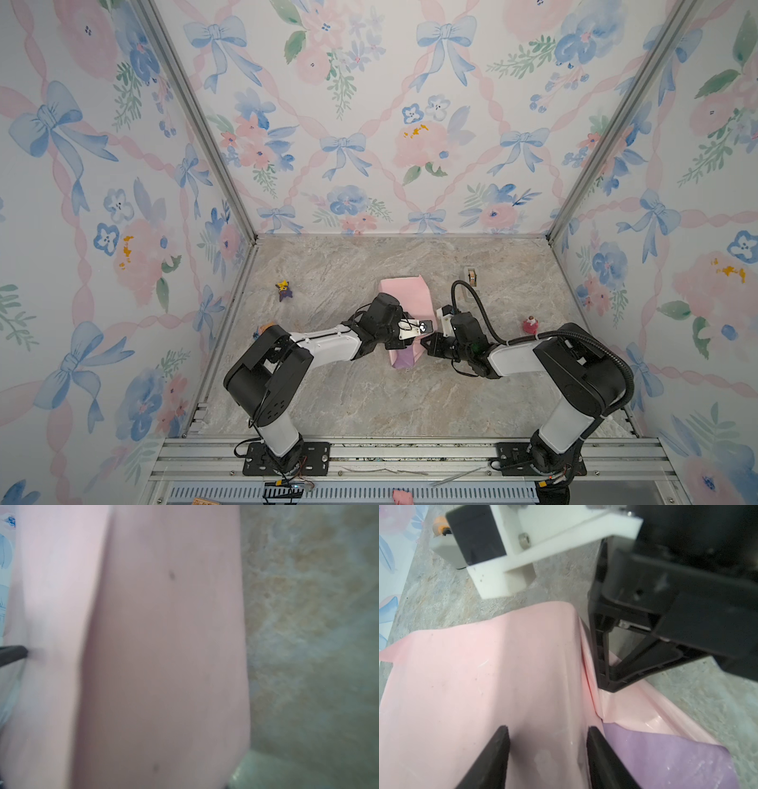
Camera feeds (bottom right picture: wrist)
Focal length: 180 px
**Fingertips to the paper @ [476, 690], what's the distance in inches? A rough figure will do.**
about 2 inches

